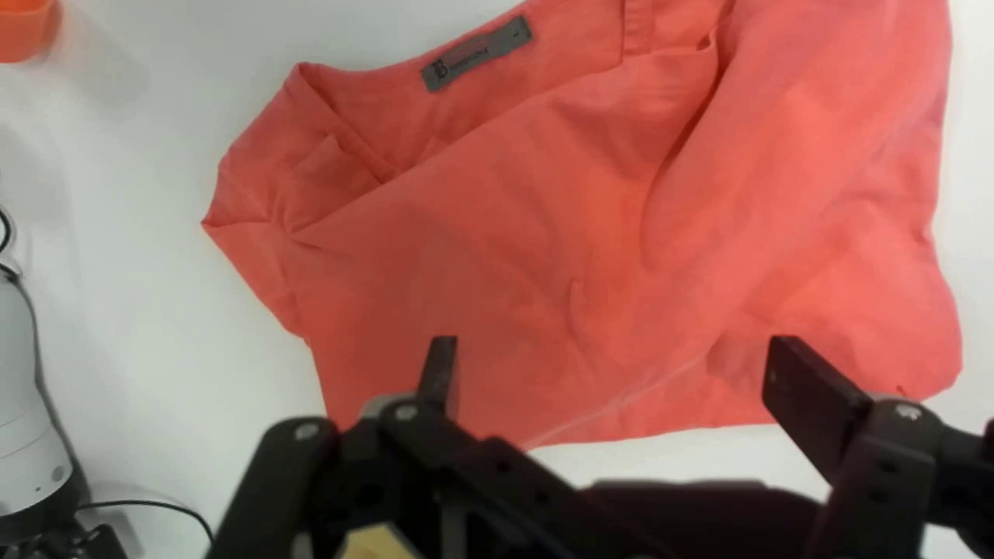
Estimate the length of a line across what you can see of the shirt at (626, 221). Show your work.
True size ≈ 41.1 cm
Endpoints: (208, 234), (934, 212)
Size in pixels = √((934 - 208)² + (234 - 212)²) = 726 px
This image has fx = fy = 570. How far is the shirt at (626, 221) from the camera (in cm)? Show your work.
Depth = focal length × true size / size in pixels = 570 × 41.1 / 726 = 32.3 cm
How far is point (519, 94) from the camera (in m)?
0.306
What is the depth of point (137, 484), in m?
0.524
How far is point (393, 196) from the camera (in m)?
0.339
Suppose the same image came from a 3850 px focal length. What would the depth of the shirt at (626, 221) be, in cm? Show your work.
Depth = focal length × true size / size in pixels = 3850 × 41.1 / 726 = 218.0 cm
